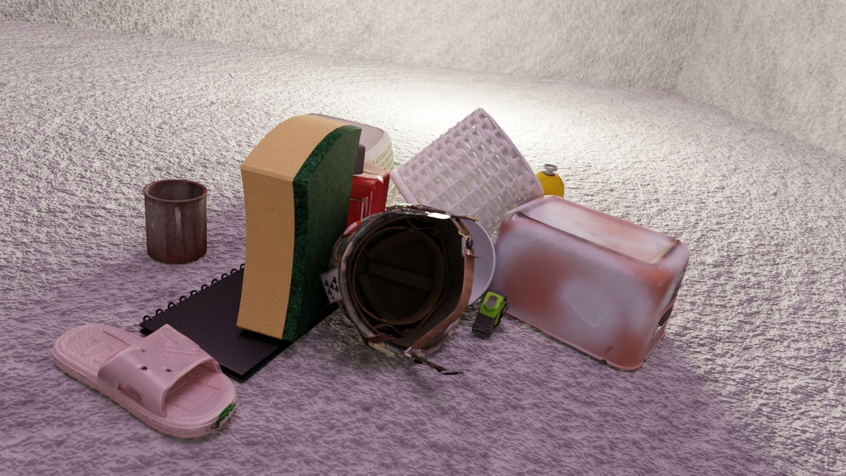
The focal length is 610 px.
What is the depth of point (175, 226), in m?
0.864
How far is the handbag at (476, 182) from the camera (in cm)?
124.3
